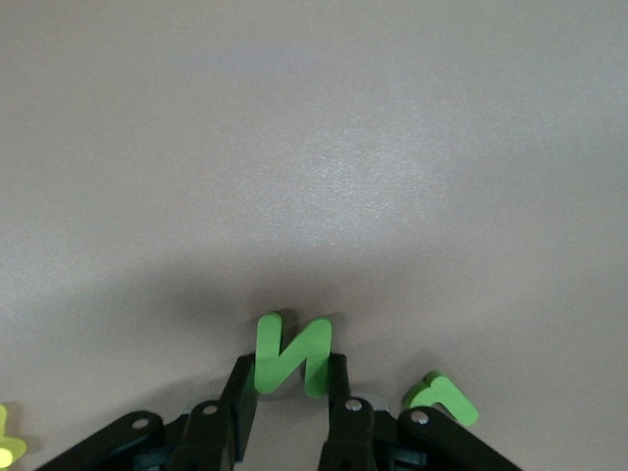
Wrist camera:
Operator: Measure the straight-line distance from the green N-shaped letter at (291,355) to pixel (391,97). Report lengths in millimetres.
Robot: 111 mm.
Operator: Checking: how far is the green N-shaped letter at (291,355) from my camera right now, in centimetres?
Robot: 14.8 cm.
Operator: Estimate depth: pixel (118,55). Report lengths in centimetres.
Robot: 15.3 cm.
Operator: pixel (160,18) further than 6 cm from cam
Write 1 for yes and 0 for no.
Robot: 1
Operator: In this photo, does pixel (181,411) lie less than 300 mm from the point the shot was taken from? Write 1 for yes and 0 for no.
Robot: 1
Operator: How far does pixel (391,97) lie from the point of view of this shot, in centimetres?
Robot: 15.4 cm.
